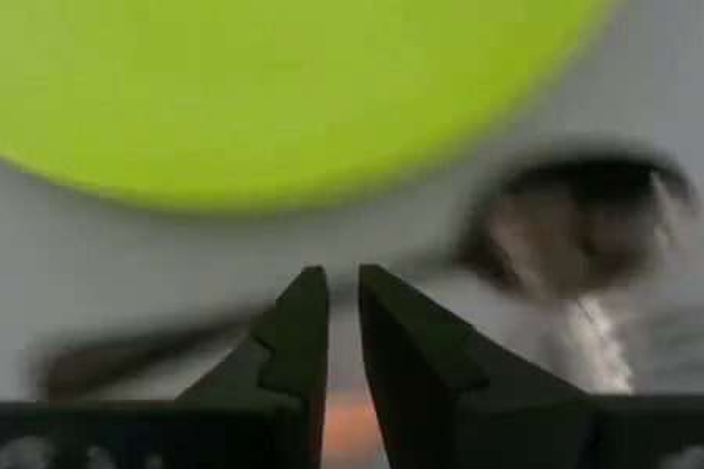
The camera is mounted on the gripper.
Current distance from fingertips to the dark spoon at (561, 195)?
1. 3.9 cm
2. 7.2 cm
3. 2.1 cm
2
